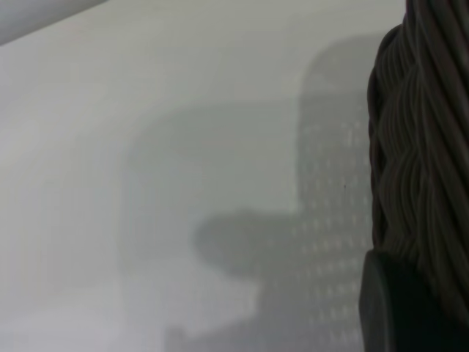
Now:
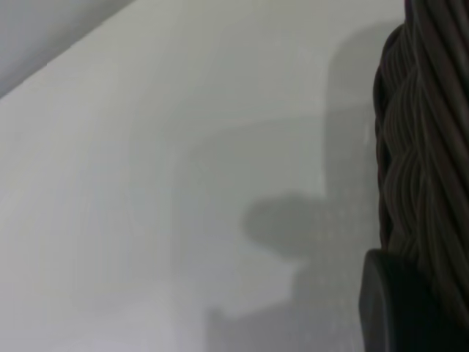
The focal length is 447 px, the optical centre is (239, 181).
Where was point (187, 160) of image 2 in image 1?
[202, 148]
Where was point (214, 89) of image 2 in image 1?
[244, 85]
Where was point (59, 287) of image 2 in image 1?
[38, 245]
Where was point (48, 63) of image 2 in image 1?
[80, 18]
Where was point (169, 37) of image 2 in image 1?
[211, 23]
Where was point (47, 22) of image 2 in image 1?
out of view
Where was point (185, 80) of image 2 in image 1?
[217, 68]
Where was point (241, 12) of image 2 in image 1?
[288, 17]
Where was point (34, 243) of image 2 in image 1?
[22, 194]
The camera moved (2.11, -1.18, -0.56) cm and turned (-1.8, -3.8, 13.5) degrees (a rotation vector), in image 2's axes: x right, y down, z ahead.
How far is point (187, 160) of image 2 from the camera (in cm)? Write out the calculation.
In image 1: (202, 148)
Lens distortion: small
Without the rotation = (202, 148) rotated by (1.8, 3.8, -13.5) degrees = (223, 140)
Shift in x = 223 − 187 = 36 px
Pixels from centre = 223 − 239 = -16 px
Depth = (focal length × move right − pixels from centre × move ahead) / shift = (447 × 2.11 − (-16) × (-0.56)) / 36 = (943.17 − 8.96) / 36 = 934.21 / 36 = 26.0 cm
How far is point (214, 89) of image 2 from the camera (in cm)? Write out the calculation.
In image 1: (244, 85)
Lens distortion: small
Without the rotation = (244, 85) rotated by (1.8, 3.8, -13.5) degrees = (249, 68)
Shift in x = 249 − 214 = 35 px
Pixels from centre = 249 − 239 = 10 px
Depth = (focal length × move right − pixels from centre × move ahead) / shift = (447 × 2.11 − 10 × (-0.56)) / 35 = (943.17 − (-5.6)) / 35 = 948.77 / 35 = 27.1 cm
